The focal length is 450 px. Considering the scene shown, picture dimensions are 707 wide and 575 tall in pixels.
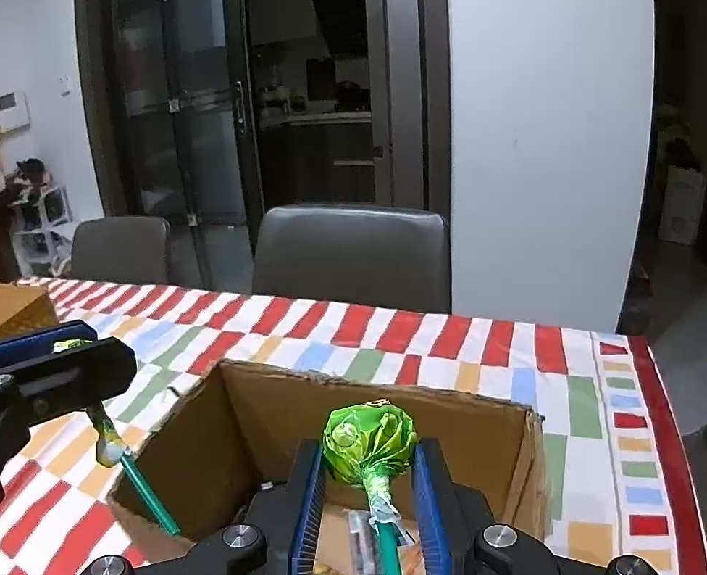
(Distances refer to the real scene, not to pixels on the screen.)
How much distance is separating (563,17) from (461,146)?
0.510m

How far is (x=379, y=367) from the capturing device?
552 mm

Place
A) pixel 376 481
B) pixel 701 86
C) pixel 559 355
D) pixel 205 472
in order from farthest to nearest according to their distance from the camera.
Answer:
pixel 701 86 > pixel 559 355 > pixel 205 472 > pixel 376 481

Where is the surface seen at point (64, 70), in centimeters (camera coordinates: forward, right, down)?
(159.3, -135.0, -105.0)

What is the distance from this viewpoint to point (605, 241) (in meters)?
1.223

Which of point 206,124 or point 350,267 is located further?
point 206,124

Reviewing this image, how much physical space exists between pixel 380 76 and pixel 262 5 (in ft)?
8.344

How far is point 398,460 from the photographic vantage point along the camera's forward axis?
0.111 meters

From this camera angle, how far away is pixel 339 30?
3.202m

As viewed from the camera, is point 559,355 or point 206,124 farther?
point 206,124

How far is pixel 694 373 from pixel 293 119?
3270 mm

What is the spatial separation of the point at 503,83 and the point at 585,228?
1.640 ft

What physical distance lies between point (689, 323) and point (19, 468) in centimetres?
262.1

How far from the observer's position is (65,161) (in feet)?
5.980

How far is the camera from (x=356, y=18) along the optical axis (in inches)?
122.02

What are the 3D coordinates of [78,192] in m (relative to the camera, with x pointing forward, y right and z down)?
(1.883, -1.359, -0.500)

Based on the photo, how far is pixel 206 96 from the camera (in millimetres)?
1588

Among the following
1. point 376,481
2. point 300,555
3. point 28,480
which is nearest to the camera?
point 300,555

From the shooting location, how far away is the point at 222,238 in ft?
6.212

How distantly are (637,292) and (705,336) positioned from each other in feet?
1.669

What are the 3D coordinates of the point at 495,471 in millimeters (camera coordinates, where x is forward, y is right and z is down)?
(287, 101, 129)

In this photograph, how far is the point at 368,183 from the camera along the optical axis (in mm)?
3511

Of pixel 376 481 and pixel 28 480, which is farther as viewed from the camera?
pixel 28 480
